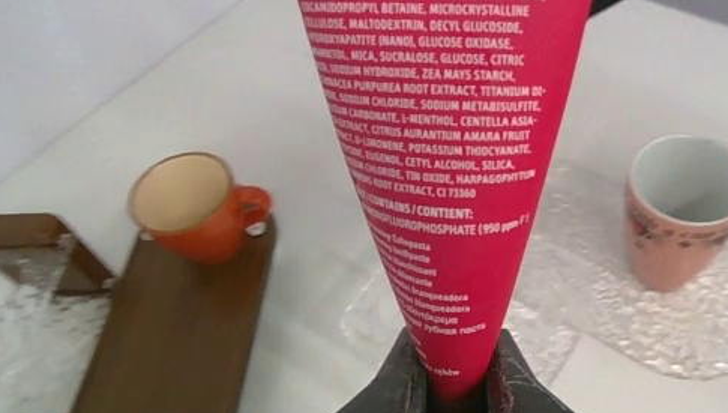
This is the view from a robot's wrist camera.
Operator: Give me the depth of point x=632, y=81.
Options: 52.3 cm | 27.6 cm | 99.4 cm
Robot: 52.3 cm
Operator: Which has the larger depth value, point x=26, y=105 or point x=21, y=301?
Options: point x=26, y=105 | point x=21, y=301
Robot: point x=26, y=105
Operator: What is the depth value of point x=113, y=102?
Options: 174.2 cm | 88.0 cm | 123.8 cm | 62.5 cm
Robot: 62.5 cm
